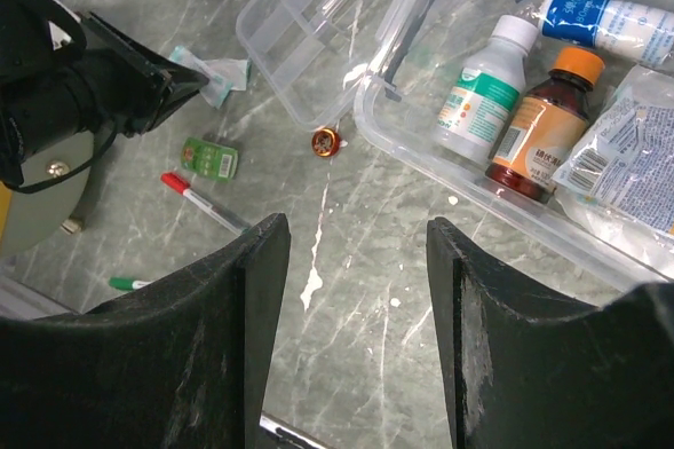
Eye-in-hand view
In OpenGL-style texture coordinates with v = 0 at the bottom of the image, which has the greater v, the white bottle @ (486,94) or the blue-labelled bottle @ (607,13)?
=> the blue-labelled bottle
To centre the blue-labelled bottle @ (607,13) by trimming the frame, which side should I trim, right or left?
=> left
